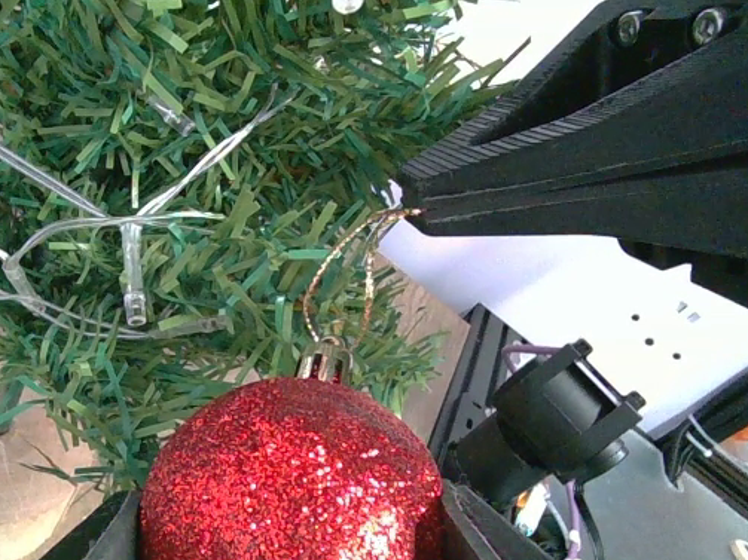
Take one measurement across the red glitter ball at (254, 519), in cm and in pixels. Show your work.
Actual size ≈ 4.0 cm
Edge pixels: (142, 519), (440, 519)
Apparent size = 440 − 142 = 298 px
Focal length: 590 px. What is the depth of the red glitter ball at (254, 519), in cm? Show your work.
Distance = focal length × actual size / apparent size = 590 × 4.0 / 298 = 7.9 cm
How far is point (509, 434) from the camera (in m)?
0.439
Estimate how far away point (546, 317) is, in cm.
74.5
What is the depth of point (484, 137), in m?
0.122
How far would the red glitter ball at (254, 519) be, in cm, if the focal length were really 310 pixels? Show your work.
Distance = focal length × actual size / apparent size = 310 × 4.0 / 298 = 4.2 cm
